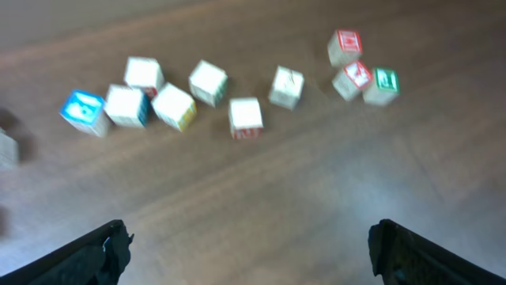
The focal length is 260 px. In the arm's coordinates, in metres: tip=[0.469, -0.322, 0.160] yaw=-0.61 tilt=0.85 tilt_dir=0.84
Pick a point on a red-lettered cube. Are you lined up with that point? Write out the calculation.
Red-lettered cube: pixel (245, 113)
Where the gripper would land if lowered straight down: (228, 241)
Offset right in the picture ≈ 0.010 m
Offset up in the picture ≈ 0.125 m
Picture right, in the arm's axes = (cos(yaw), sin(yaw)) = (cos(-0.61), sin(-0.61)) = (0.820, -0.573)
Picture up, in the arm's axes = (-sin(yaw), cos(yaw)) = (0.573, 0.820)
Move = offset right * picture right + offset up * picture up = 0.010 * (0.820, -0.573) + 0.125 * (0.573, 0.820) = (0.080, 0.097) m
Goal = tip + move = (0.469, -0.322) + (0.080, 0.097) = (0.549, -0.225) m
Distance to move = sqrt(0.080^2 + 0.097^2) = 0.126 m
Lined up (within 0.02 m)? 0.126 >= 0.02, so no
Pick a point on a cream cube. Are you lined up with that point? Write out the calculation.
Cream cube: pixel (208, 77)
Where the gripper would land if lowered straight down: (228, 241)
Offset right in the picture ≈ -0.031 m
Offset up in the picture ≈ 0.166 m
Picture right, in the arm's axes = (cos(yaw), sin(yaw)) = (cos(-0.61), sin(-0.61)) = (0.820, -0.573)
Picture up, in the arm's axes = (-sin(yaw), cos(yaw)) = (0.573, 0.820)
Move = offset right * picture right + offset up * picture up = -0.031 * (0.820, -0.573) + 0.166 * (0.573, 0.820) = (0.070, 0.154) m
Goal = tip + move = (0.469, -0.322) + (0.070, 0.154) = (0.539, -0.168) m
Distance to move = sqrt(0.070^2 + 0.154^2) = 0.169 m
Lined up (within 0.02 m)? 0.169 >= 0.02, so no
